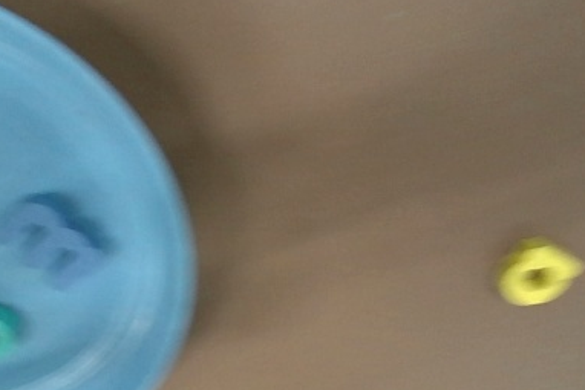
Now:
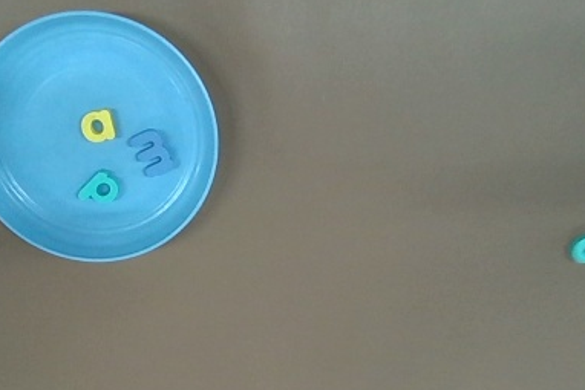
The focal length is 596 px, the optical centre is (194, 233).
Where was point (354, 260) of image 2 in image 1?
[514, 327]
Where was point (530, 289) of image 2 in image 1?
out of view
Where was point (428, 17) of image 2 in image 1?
out of view
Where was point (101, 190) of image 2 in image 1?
out of view
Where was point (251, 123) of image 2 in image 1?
[241, 123]
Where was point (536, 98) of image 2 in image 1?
out of view
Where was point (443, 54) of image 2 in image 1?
out of view
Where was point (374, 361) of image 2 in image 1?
out of view
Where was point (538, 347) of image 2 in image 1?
out of view
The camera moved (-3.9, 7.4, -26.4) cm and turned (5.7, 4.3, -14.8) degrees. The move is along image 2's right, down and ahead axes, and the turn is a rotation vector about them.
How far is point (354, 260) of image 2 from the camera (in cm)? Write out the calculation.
Same point in image 1: (514, 327)
Lens distortion: small
With the camera's turn undone = (514, 327) rotated by (-5.7, -4.3, 14.8) degrees = (425, 457)
Parallax in y = 457 − 260 = 197 px
Pixels from centre = 457 − 233 = 224 px
Depth = (focal length × move down − pixels from centre × move ahead) / parallax = (596 × 7.4 − 224 × (-26.4)) / 197 = (4410.4 − (-5913.6)) / 197 = 10324 / 197 = 52.4 cm
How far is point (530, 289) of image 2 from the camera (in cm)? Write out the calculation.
Same point in image 1: out of view, so can't triangulate
Estimated depth ≈ 53.5 cm
